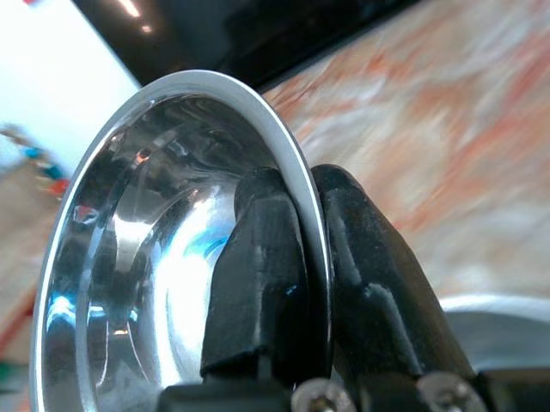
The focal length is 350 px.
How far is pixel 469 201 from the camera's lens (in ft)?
0.825

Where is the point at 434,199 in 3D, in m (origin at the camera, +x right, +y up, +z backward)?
(0.129, 0.003, -0.274)

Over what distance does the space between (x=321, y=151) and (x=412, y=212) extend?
211 millimetres

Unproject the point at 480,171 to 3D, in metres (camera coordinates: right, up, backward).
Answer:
(0.164, 0.025, -0.269)

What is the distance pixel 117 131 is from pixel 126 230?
0.154 feet

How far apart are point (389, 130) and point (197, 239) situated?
0.319 metres

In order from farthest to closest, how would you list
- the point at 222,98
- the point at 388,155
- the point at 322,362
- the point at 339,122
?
the point at 339,122, the point at 388,155, the point at 222,98, the point at 322,362

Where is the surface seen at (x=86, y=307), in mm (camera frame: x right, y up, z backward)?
(-84, -47, -155)

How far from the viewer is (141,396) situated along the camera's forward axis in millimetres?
140

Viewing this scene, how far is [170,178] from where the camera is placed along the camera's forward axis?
15.3cm

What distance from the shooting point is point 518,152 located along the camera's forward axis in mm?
262

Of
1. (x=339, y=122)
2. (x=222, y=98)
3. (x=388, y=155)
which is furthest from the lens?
(x=339, y=122)

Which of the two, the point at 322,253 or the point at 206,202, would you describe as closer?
the point at 322,253

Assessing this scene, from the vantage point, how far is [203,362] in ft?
0.210

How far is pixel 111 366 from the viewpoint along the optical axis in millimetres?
147

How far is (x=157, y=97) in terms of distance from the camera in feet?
0.415

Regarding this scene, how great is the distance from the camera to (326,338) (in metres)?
0.063

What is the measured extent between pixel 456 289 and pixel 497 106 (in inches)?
8.33

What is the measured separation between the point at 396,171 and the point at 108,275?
27.0 cm

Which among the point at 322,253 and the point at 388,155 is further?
the point at 388,155

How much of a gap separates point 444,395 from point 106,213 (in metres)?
0.150

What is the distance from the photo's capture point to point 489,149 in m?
0.282

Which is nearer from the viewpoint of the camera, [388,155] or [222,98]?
[222,98]
